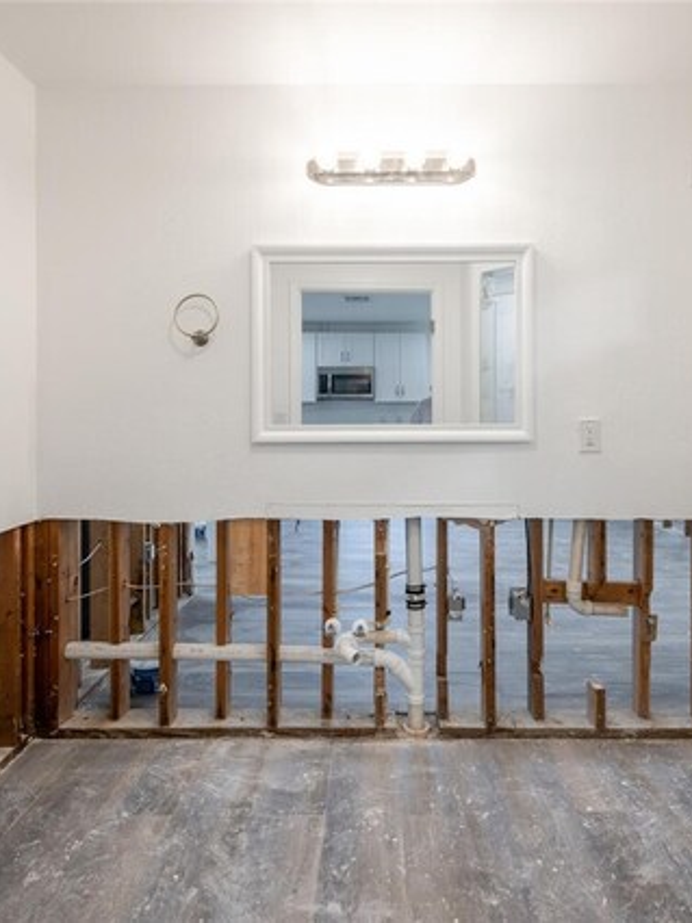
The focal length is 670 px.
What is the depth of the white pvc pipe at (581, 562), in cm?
237.5
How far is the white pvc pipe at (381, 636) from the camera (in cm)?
233.0
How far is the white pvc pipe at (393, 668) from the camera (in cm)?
230.3
